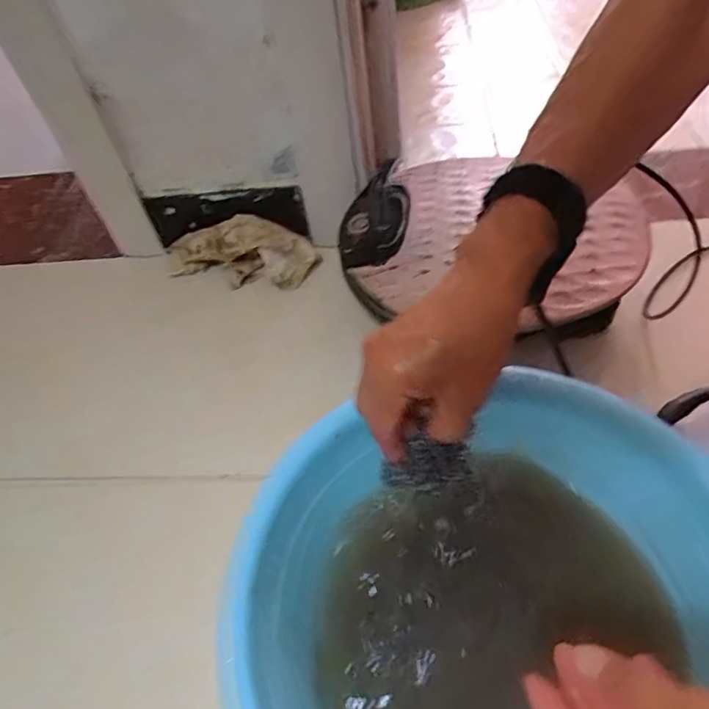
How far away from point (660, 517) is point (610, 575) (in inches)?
2.21

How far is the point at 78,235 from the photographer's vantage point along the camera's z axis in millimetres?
797

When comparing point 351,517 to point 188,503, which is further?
point 188,503

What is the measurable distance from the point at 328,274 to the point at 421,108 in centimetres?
43.4

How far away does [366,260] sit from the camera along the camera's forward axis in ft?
1.835

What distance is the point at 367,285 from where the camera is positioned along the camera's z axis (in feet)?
1.783

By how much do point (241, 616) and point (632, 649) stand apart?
266 mm

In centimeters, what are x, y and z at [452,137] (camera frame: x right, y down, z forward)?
(15.6, -34.5, 87.0)

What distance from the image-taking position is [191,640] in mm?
468

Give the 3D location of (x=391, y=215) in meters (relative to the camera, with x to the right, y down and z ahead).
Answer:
(0.039, -0.147, 0.578)

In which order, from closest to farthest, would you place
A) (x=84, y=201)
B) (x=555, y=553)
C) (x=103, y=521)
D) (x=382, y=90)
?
(x=555, y=553) → (x=103, y=521) → (x=382, y=90) → (x=84, y=201)

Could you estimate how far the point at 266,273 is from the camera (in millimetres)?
674

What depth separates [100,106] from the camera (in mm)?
591

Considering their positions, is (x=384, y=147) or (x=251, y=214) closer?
(x=251, y=214)

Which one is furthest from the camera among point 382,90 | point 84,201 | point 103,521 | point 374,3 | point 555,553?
point 84,201

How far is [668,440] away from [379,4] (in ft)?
1.879

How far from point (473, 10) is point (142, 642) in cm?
144.0

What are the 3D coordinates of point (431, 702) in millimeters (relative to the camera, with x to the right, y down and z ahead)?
(53, 241, 379)

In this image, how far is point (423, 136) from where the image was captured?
2.868 feet

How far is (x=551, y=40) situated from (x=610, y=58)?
3.422 ft

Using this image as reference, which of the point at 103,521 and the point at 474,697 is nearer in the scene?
the point at 474,697

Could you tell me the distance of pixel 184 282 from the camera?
0.700 meters

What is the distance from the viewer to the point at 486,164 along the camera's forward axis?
0.620 m
